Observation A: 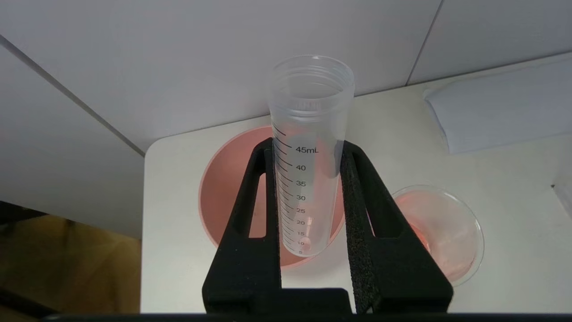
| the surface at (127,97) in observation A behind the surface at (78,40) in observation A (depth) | 7.3 cm |
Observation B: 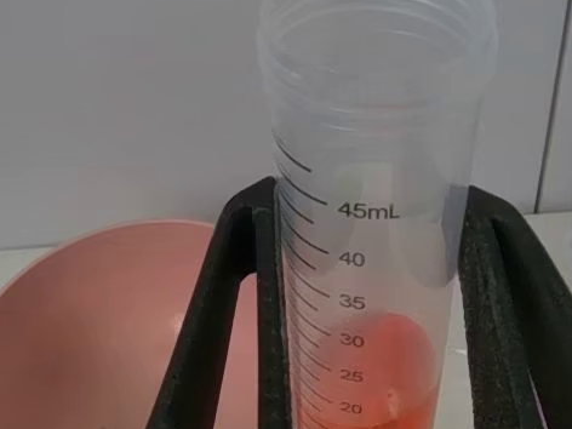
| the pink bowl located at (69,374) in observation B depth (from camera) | 39.0 cm |
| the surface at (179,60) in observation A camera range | 29.2 cm |
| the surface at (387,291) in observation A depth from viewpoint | 6.4 cm |
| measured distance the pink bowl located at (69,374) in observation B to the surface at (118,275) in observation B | 5.4 cm |
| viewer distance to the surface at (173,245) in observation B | 39.6 cm |
